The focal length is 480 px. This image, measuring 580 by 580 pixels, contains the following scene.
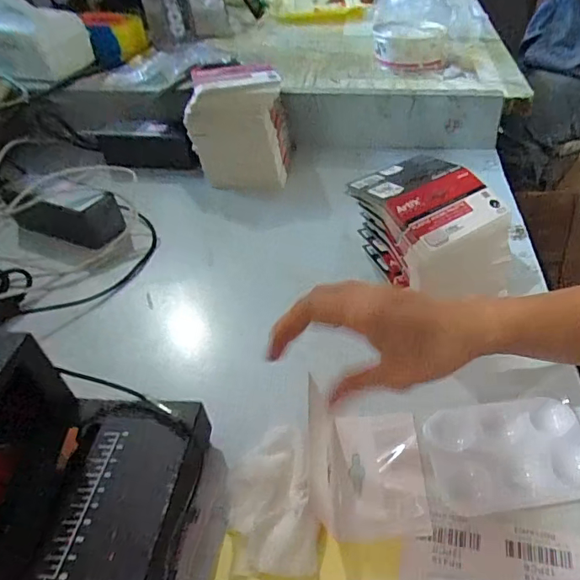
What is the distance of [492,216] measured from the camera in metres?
0.410

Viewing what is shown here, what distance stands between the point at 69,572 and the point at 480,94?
27.44 inches

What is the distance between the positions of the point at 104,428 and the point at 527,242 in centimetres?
46.5

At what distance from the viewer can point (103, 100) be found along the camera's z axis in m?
0.772

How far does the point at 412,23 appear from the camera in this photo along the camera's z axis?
82.0cm

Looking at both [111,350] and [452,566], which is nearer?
[452,566]

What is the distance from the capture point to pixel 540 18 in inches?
41.47

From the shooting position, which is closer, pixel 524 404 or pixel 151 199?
pixel 524 404

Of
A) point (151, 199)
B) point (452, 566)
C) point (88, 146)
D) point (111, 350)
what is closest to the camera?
point (452, 566)

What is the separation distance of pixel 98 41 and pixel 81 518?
2.632 feet

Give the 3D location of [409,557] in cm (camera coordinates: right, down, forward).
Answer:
(7.9, 17.7, 30.0)

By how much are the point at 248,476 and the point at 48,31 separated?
758mm

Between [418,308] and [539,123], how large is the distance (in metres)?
0.873

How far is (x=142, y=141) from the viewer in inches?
28.85

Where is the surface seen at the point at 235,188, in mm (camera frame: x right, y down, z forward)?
(-68, -138, 693)

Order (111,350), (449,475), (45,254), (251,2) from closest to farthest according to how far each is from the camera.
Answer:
(449,475)
(111,350)
(45,254)
(251,2)

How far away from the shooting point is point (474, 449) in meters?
0.339

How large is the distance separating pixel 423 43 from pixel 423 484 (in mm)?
711

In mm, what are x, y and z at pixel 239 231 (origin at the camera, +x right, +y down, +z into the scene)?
(-55, -68, 604)

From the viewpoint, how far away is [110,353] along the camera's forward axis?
507 millimetres

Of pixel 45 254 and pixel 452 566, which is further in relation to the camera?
pixel 45 254

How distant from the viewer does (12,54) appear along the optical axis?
2.671ft

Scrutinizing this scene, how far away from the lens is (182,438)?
34.4cm
